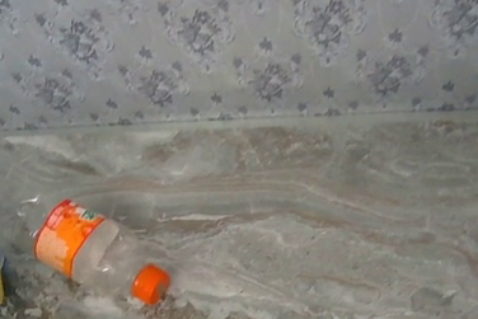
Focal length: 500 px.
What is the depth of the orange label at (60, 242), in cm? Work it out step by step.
Actual size ~ 5.4 cm
Opposite edges: (48, 263), (81, 208)
Size in pixels = sqrt((81 - 48)**2 + (263 - 208)**2) = 64 px
Depth = focal length * actual size / size in pixels = 500 * 5.4 / 64 = 42.2 cm
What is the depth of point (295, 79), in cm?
49.1
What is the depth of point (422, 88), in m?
0.491
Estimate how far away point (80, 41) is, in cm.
46.7
